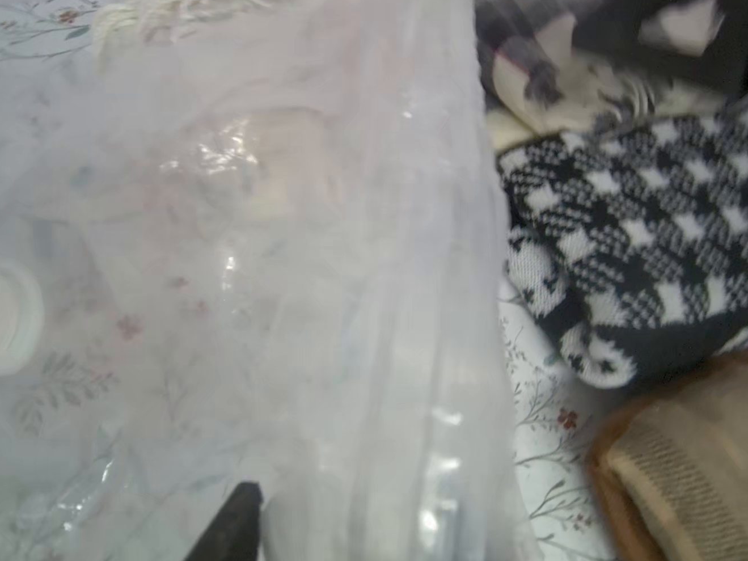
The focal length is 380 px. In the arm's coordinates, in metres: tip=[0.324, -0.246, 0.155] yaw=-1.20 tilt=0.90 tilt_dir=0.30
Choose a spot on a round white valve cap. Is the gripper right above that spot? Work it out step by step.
Round white valve cap: at (1, 315)
Where the gripper would land: (333, 482)
Gap right in the image ~ -0.212 m
Gap up in the image ~ 0.090 m
Image right, in the arm's axes = (cos(yaw), sin(yaw)) = (cos(-1.20), sin(-1.20)) = (0.362, -0.932)
Image up, in the arm's axes = (-sin(yaw), cos(yaw)) = (0.932, 0.362)
Move = gap right * image right + gap up * image up = -0.212 * (0.362, -0.932) + 0.090 * (0.932, 0.362) = (0.007, 0.230) m
Goal = tip + move = (0.324, -0.246) + (0.007, 0.230) = (0.331, -0.016) m
Length of the move = sqrt(0.007**2 + 0.230**2) = 0.230 m
Lined up (within 0.02 m)? 0.230 >= 0.02, so no
